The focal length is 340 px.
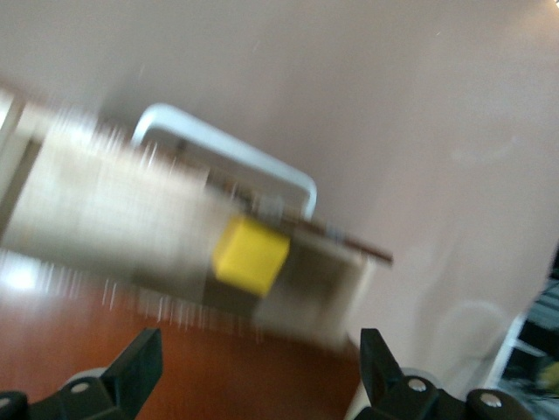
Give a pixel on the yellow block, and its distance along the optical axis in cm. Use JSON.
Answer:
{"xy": [251, 255], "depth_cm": 29.5}

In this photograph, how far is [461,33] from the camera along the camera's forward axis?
530 millimetres

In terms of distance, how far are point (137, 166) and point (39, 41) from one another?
22.2 cm

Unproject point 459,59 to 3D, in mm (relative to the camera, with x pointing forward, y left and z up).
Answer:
(535, -283, 245)

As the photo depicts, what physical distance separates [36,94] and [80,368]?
305 mm

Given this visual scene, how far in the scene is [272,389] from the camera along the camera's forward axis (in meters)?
0.267

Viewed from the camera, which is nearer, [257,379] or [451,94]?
[257,379]

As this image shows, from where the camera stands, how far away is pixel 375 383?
12.4cm

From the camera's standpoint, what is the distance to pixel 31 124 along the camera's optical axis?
239 mm

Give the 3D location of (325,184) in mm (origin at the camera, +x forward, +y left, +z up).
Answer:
(489, -62, 43)

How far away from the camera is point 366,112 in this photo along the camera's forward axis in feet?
1.626

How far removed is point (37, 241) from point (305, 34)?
39.3 centimetres

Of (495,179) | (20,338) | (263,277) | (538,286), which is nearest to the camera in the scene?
(20,338)

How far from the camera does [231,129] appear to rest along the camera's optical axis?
1.438 feet

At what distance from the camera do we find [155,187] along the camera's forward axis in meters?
0.281

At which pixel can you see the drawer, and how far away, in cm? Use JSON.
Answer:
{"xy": [97, 211], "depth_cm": 26.9}

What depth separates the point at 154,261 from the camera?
0.288 metres

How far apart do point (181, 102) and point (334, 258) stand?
26.3 cm

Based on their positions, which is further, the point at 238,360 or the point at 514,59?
the point at 514,59
